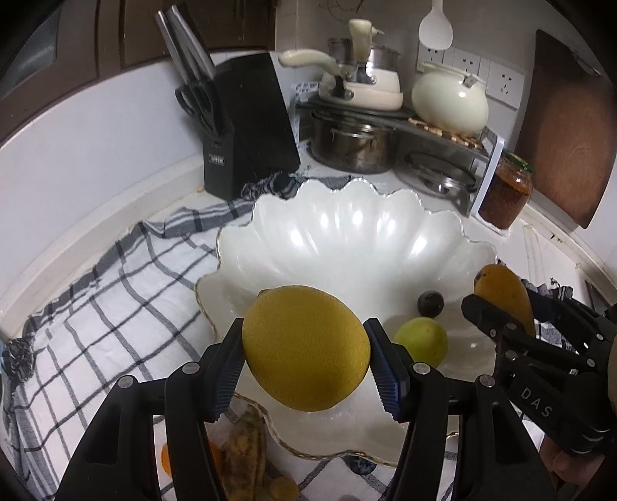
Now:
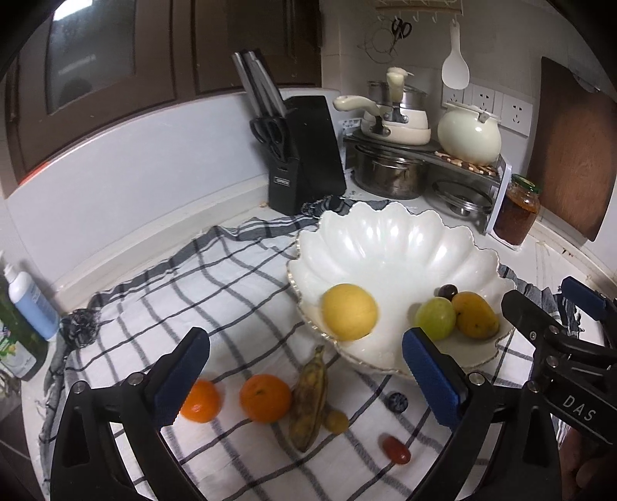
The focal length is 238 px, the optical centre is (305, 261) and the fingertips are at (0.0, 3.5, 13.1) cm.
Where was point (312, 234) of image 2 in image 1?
[240, 229]
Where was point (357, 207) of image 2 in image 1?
[306, 188]
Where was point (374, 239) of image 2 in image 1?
[331, 229]
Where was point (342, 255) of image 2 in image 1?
[286, 252]
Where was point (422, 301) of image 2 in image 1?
[397, 313]
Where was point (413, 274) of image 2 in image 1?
[384, 272]
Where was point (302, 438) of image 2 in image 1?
out of view
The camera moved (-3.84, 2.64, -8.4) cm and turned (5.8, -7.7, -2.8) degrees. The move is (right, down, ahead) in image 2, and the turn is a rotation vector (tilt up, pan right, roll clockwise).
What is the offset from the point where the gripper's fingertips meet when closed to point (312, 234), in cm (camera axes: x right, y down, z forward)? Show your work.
Same point in image 1: (240, 229)
Lens distortion: small
Corrected for the turn = (240, 229) rotated by (-5.8, 7.7, 2.8) degrees = (275, 252)
Disparity in x = 275 - 312 = -37 px
Pixels from centre = 275 - 305 = -30 px
Depth = (focal length * move right - pixels from centre * move ahead) / disparity = (238 * (-3.84) - (-30) * (-8.4)) / (-37) = (-913.92 - 252) / (-37) = -1165.92 / (-37) = 31.5 cm
Right of the camera = (x - centre x) * depth / focal length = (312 - 305) * 31.5 / 238 = 0.9 cm
Down from the camera = (y - centre y) * depth / focal length = (234 - 261) * 31.5 / 238 = -3.6 cm
From the fingertips = (right, down, depth) - fingertips = (0.9, -3.6, 31.5) - (0.0, 3.5, 13.1) = (0.9, -7.1, 18.4) cm
Between the fingers? no
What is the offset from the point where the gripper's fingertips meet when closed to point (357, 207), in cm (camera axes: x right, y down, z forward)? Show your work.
Same point in image 1: (306, 188)
Lens distortion: too large to triangulate
Depth: about 35.4 cm
Right of the camera: about 7.9 cm
Down from the camera: about -8.3 cm
From the fingertips = (right, down, depth) - fingertips = (7.9, -8.3, 35.4) - (0.0, 3.5, 13.1) = (7.9, -11.8, 22.3) cm
Between the fingers? no
